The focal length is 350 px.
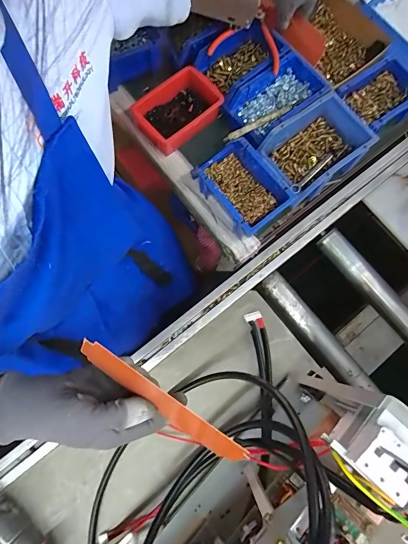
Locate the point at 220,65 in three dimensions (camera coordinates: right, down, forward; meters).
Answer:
(0.032, -0.394, 0.658)

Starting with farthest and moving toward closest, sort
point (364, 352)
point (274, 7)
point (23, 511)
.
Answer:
point (364, 352) → point (274, 7) → point (23, 511)

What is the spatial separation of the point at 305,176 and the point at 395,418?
423 mm

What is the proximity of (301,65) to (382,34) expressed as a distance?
0.589 ft

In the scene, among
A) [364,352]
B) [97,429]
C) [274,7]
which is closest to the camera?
[97,429]

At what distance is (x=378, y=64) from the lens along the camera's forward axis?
651 mm

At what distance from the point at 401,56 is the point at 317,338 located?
54.1cm

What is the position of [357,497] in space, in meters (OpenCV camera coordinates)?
(0.155, 0.227, 0.348)

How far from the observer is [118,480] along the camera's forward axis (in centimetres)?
54.9

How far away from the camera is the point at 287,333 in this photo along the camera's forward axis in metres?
0.602

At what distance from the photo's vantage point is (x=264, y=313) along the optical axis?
2.008ft

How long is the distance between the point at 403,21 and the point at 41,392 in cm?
91.8

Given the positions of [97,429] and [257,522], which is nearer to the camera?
[97,429]

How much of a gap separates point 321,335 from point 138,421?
408 mm

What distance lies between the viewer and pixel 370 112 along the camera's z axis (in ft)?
2.119

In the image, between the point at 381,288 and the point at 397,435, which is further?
the point at 381,288

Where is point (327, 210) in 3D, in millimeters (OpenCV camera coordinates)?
(239, -119, 669)

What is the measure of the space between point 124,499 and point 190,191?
52.3 centimetres

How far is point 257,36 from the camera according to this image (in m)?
0.665

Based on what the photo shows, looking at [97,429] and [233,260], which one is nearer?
[97,429]

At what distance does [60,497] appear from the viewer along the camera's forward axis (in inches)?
21.35

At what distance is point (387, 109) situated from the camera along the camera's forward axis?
651 mm

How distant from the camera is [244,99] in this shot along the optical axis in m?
0.628
